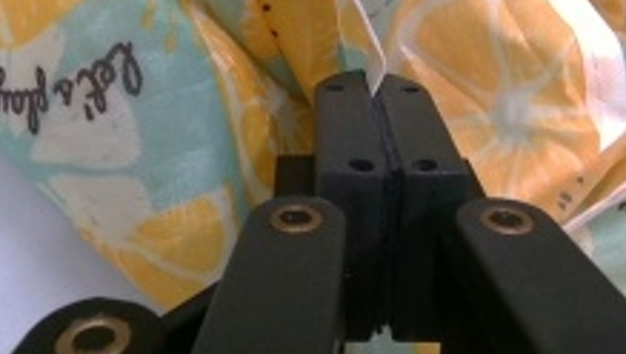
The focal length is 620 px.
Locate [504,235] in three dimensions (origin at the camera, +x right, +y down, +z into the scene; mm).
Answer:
(21, 6, 69)

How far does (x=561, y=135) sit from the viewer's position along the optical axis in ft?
0.334

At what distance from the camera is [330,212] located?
0.073 metres

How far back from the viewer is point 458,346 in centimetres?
7.8

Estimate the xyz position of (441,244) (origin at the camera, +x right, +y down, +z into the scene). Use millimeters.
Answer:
(16, 8, 77)

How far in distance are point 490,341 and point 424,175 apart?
0.88 inches

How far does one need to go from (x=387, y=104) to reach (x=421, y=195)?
2.3cm

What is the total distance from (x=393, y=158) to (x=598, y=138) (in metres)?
0.040

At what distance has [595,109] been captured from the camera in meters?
0.101

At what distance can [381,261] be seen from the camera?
0.273ft

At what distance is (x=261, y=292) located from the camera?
62mm

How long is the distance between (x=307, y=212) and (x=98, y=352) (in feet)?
0.088

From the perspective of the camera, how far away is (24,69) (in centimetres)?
7.6

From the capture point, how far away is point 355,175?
7.8cm

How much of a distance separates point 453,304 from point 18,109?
0.059 m

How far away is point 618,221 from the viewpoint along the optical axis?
105mm

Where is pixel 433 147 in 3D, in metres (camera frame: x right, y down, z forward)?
(0.016, -0.004, 0.084)
